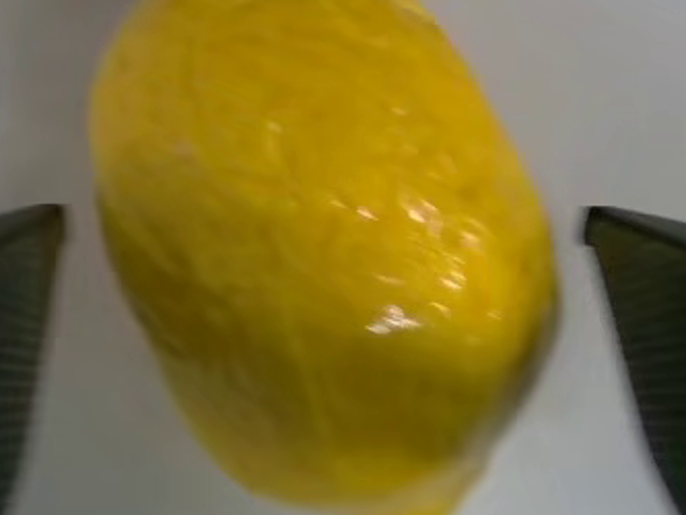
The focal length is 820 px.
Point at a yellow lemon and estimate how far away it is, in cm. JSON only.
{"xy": [324, 219], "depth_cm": 7.9}
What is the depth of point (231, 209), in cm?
8.2
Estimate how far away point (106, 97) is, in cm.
9.6
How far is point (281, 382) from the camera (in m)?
0.082
